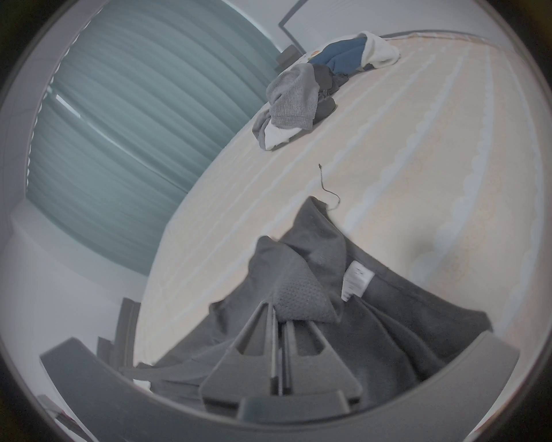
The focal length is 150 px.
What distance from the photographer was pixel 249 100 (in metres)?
1.16

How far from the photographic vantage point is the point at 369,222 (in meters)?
0.12

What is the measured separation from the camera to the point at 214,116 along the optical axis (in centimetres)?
113.8

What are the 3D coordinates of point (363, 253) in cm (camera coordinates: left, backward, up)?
(-7.3, -11.1, -2.7)

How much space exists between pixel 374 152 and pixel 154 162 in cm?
171.3

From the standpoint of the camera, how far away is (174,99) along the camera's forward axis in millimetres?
919

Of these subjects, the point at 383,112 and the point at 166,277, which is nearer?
the point at 383,112

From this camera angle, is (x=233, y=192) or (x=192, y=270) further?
(x=233, y=192)

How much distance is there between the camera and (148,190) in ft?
4.11

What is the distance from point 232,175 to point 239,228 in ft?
0.87

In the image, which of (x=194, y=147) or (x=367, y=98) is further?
(x=194, y=147)

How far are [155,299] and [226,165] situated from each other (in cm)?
63.7

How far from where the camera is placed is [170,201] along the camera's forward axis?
4.623ft

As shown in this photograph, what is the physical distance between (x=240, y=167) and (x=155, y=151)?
4.353 feet

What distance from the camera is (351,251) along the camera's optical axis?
11.5cm

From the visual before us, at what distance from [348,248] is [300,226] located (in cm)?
5.2

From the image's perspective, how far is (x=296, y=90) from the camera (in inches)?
8.89

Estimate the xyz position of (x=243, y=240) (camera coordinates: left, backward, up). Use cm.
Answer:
(5.1, -23.1, -3.1)

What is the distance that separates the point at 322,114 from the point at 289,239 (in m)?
0.27

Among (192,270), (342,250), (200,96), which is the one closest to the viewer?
(342,250)

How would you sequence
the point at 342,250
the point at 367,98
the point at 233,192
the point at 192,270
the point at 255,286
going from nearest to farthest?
the point at 342,250 < the point at 255,286 < the point at 367,98 < the point at 192,270 < the point at 233,192

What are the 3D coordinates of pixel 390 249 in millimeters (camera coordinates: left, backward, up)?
(-90, -98, -22)

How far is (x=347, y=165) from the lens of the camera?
16.7 centimetres
